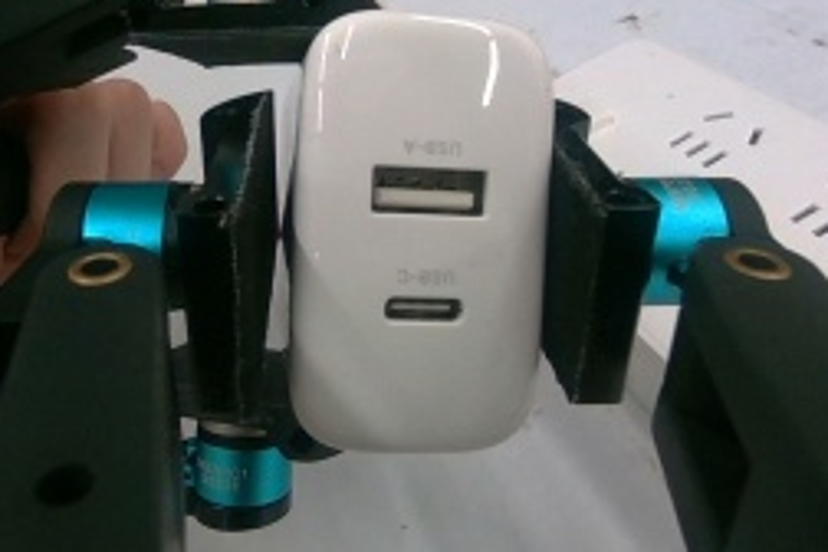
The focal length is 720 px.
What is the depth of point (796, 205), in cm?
18.0
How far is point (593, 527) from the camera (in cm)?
16.7
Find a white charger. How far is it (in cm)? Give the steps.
Pixel: (425, 133)
Edges: (404, 449), (431, 19)
Apparent size = sqrt((431 - 404)^2 + (449 - 19)^2) = 431 px
True size ≈ 5.9 cm
Depth = focal length * true size / apparent size = 720 * 5.9 / 431 = 9.9 cm
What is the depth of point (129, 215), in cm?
8.8
